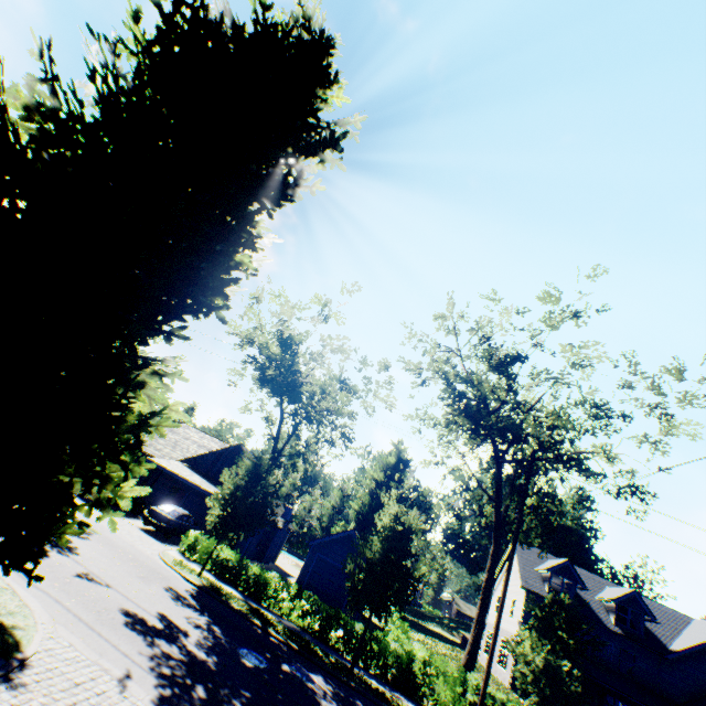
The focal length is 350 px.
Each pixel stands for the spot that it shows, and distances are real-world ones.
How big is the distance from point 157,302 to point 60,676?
23.0 ft

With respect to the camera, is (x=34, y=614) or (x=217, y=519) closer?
(x=34, y=614)

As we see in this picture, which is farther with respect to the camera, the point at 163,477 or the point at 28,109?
the point at 163,477

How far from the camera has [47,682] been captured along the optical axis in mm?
6121

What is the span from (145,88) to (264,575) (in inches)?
815

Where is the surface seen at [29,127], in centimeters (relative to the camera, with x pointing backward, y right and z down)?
(-620, -569, -396)

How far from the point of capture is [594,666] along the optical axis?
26312mm

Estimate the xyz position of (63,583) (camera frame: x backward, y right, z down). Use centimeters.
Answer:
(-988, -810, 643)

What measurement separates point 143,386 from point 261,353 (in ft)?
55.4

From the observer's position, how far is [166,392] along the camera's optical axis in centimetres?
659

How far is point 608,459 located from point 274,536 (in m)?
27.3

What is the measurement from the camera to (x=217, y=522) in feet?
59.2

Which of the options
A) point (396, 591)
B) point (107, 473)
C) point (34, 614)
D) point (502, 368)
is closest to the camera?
point (107, 473)

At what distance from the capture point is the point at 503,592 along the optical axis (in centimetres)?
1499

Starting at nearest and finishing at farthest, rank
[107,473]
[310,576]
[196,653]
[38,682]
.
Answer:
[107,473] < [38,682] < [196,653] < [310,576]

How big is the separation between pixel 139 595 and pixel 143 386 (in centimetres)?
1037

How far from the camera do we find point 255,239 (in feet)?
25.2

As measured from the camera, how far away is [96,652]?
7.64 m

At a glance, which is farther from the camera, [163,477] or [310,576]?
[163,477]

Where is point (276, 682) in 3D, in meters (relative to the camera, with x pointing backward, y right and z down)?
(-10.69, -2.32, 9.97)

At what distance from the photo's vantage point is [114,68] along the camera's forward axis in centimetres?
643

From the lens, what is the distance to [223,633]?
39.9 ft

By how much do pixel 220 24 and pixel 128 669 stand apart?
41.2 ft
